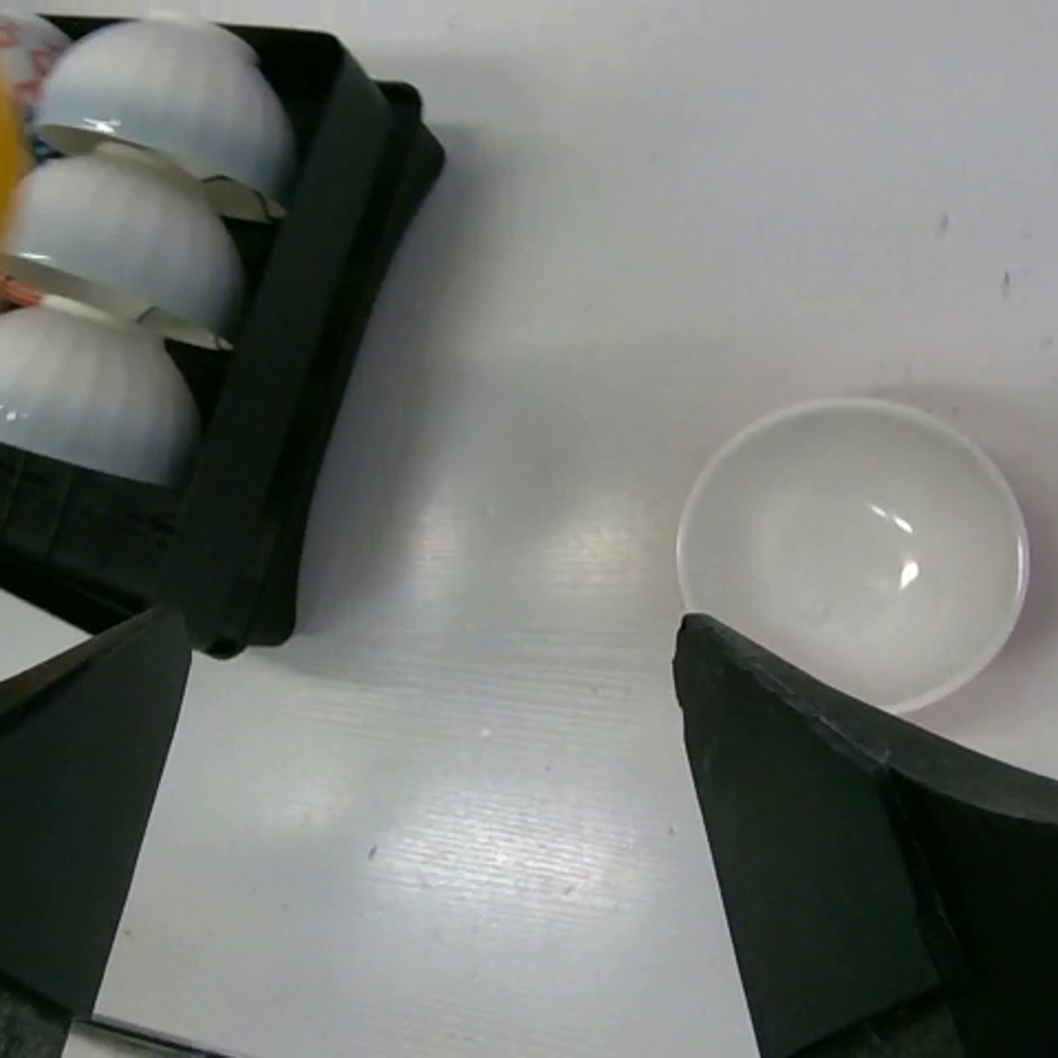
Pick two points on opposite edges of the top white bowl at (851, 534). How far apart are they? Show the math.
True span ~ 12.3 cm
Edge pixels: (712, 459), (1014, 623)
Apparent span = sqrt((1014 - 712)**2 + (623 - 459)**2) = 344 px
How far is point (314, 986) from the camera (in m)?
0.426
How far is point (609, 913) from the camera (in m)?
0.377
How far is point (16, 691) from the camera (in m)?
0.103
